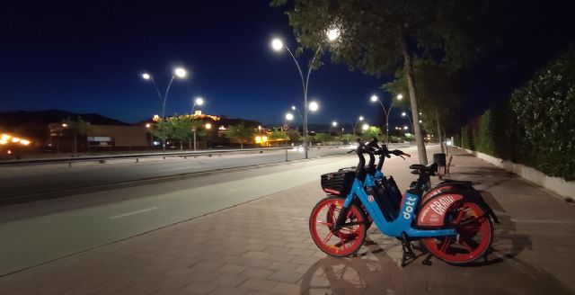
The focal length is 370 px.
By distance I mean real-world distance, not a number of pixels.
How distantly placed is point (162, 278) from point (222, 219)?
323cm

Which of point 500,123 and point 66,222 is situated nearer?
point 66,222

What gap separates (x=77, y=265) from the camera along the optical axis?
16.5ft

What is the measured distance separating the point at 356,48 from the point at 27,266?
8.97 meters

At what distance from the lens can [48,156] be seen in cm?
4597

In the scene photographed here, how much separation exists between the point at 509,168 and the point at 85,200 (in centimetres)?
1550

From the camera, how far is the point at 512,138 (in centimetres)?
1316

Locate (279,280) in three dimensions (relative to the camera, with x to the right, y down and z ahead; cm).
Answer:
(-9, 151, 422)

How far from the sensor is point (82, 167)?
2767 centimetres

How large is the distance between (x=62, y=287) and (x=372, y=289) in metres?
3.54

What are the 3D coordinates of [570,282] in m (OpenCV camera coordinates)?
(2.89, 1.38, 3.78)

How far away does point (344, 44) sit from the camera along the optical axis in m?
10.3

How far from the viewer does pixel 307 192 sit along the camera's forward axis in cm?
1099

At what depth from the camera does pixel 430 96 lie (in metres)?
20.4

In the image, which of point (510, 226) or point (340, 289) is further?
point (510, 226)

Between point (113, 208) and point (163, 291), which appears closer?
point (163, 291)

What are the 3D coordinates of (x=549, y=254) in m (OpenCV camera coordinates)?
(3.30, 1.34, 4.66)

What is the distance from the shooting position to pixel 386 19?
9.52 metres

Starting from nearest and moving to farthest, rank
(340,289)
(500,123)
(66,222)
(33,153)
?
(340,289) < (66,222) < (500,123) < (33,153)

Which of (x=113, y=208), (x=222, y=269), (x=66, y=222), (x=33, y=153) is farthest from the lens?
(x=33, y=153)

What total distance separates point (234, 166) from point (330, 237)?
19.1m

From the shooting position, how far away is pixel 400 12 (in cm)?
912

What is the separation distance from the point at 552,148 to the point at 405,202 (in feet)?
19.7
